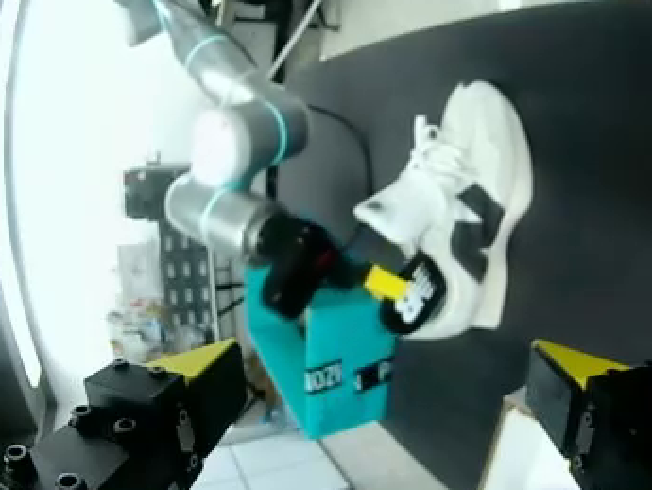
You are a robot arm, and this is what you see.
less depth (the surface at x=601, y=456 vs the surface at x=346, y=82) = the surface at x=601, y=456
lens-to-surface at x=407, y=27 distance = 1.66 m
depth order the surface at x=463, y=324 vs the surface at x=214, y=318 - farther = the surface at x=214, y=318
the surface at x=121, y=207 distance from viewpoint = 2.80 m
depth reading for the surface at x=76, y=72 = 2.52 m
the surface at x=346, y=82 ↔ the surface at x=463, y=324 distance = 0.52 m
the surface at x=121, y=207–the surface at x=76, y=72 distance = 1.15 m
